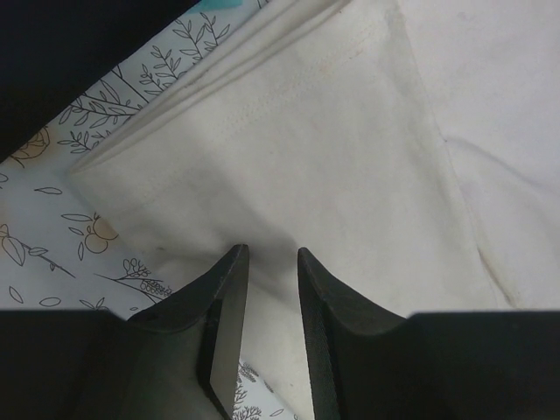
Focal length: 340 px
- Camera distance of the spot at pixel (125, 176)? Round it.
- Maybe 13 centimeters.
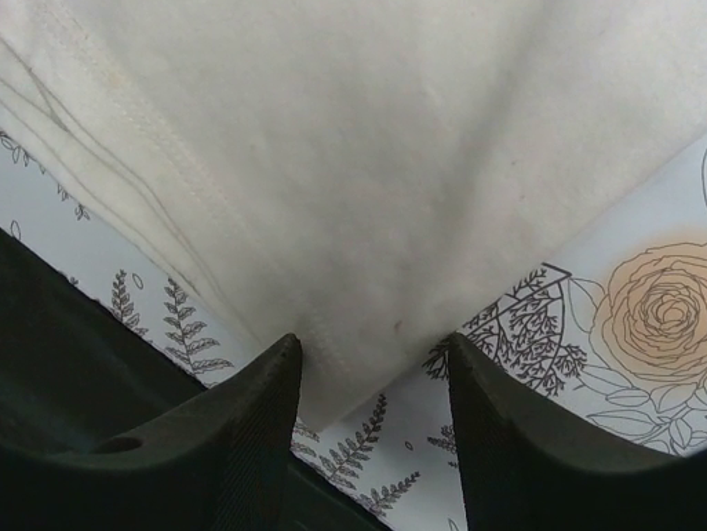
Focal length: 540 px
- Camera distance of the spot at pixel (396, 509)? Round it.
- Maybe 17 centimeters.
